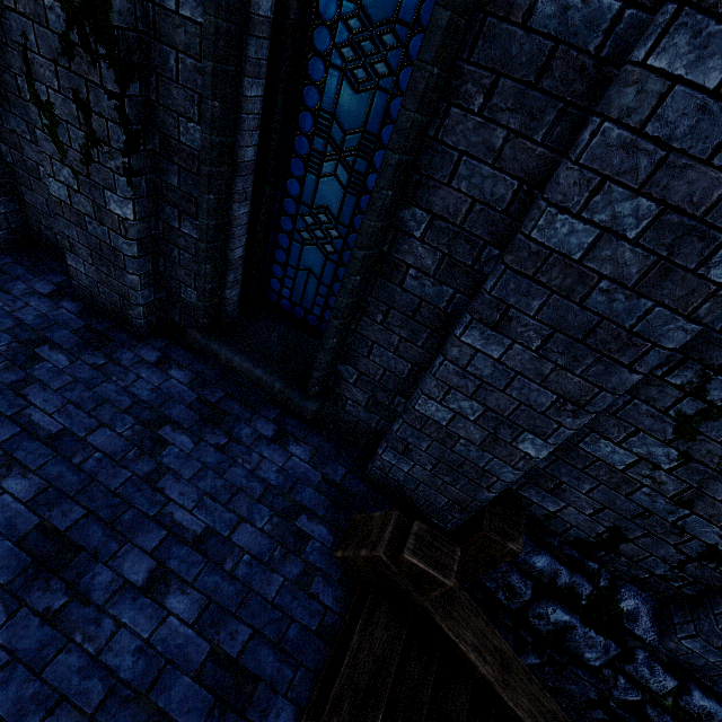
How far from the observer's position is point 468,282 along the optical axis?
246 cm

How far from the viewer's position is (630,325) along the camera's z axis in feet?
6.35

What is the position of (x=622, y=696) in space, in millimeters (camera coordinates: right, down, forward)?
(2394, 3076, 3309)

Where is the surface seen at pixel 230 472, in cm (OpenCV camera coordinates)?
(-117, 100, 324)

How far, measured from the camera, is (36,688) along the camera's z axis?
2.03 meters

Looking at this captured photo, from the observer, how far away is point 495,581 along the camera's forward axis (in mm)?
3436

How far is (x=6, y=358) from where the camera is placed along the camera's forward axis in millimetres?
3320

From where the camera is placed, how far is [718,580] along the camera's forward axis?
9.48 feet

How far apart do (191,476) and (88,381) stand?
4.61 feet

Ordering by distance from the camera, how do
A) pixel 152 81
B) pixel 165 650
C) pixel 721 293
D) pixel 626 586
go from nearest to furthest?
pixel 721 293 < pixel 165 650 < pixel 152 81 < pixel 626 586

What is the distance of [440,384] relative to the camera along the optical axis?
2.65 m

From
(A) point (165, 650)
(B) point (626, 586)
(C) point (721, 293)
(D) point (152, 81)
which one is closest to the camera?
(C) point (721, 293)

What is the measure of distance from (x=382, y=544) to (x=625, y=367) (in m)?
1.90

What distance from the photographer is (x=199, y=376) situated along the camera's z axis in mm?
3861

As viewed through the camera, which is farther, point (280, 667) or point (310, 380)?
point (310, 380)

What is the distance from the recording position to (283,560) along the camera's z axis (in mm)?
2879

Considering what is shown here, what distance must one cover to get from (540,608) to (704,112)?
3.73m

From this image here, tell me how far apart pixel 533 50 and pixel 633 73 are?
0.52 m

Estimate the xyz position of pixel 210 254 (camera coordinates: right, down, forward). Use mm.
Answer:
(-1248, -884, 2992)

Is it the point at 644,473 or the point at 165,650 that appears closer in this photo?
the point at 165,650

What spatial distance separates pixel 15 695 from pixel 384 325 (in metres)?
3.13

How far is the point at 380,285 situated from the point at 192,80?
193 cm

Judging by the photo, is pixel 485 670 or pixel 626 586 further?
pixel 626 586
